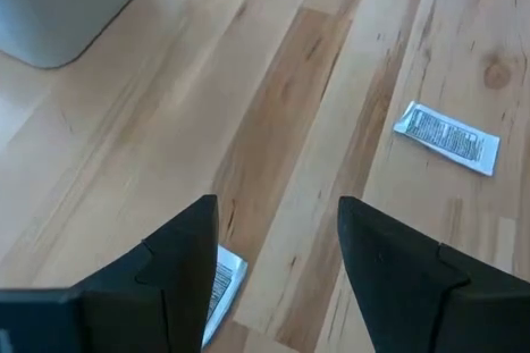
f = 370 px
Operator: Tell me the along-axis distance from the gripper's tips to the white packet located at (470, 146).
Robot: ~5.1 in
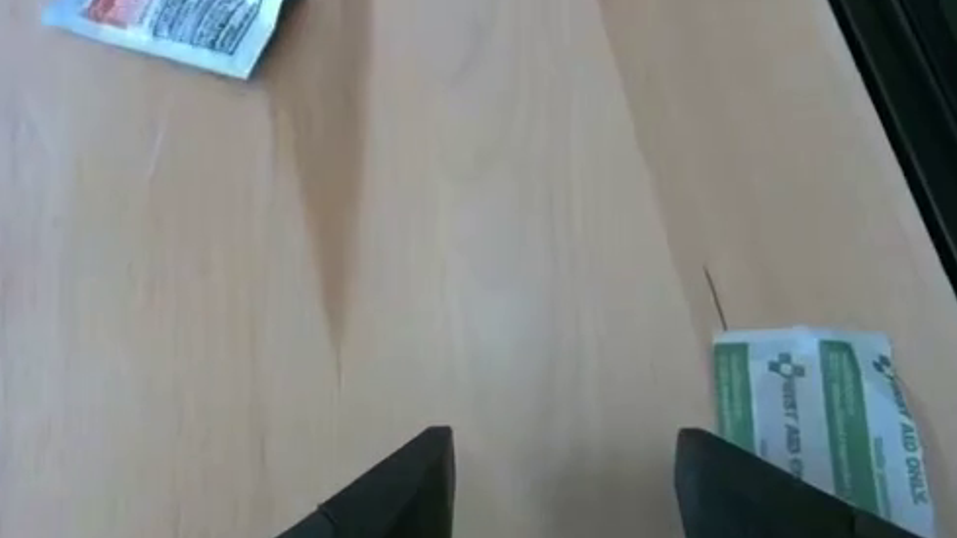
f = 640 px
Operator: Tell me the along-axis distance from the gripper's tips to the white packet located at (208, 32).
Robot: ~3.0 in
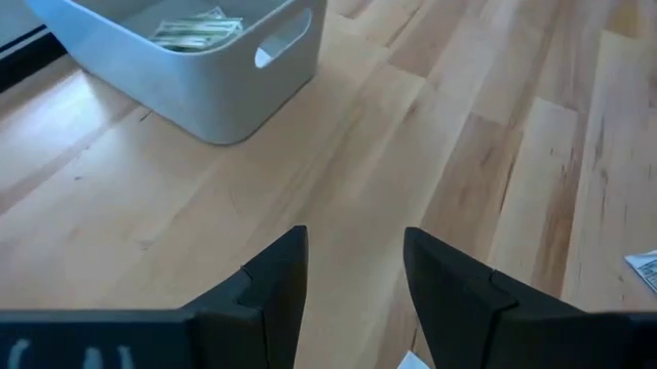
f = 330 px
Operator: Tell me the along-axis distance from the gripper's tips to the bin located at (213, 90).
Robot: ~3.8 in
